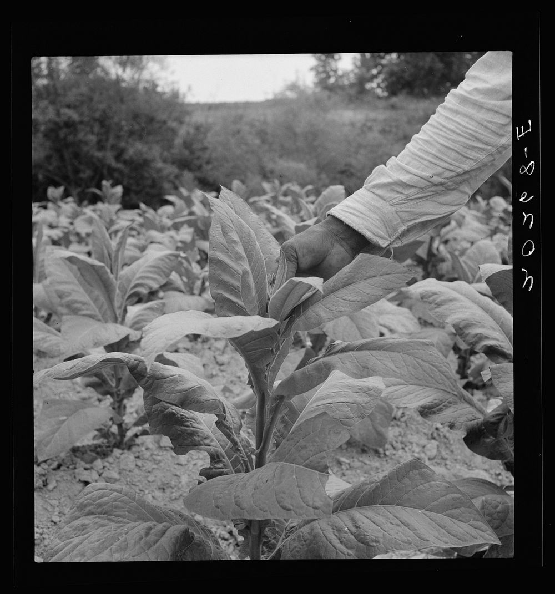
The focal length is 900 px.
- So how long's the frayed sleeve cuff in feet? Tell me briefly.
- About 0.4 feet, I think.
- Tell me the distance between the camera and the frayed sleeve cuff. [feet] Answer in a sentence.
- I'd estimate 5.0 feet.
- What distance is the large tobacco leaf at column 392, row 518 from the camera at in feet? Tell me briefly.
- Estimated at 4.6 feet.
